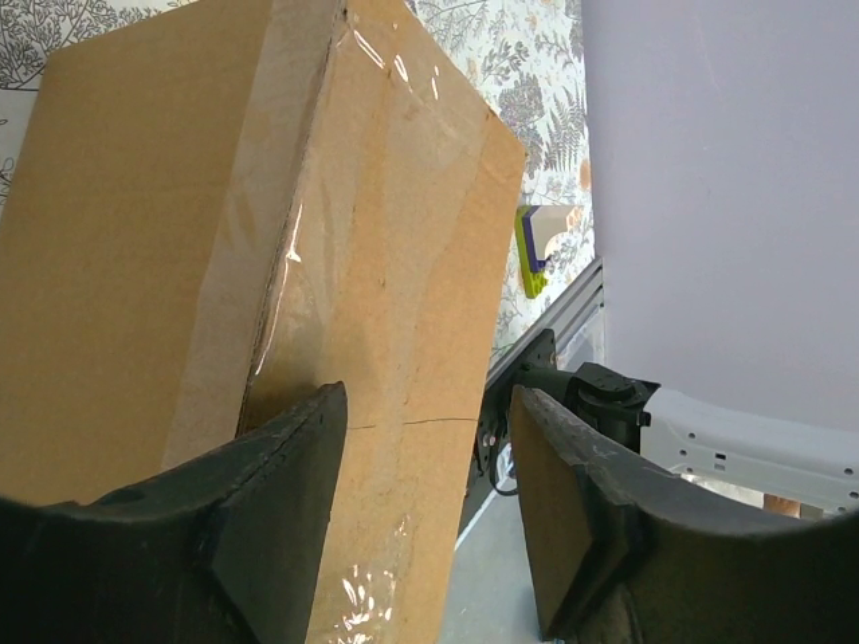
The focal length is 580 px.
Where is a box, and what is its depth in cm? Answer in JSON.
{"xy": [253, 240], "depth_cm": 13.9}
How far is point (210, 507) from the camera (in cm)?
7.1
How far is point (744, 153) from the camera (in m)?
0.69
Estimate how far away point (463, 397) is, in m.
0.21
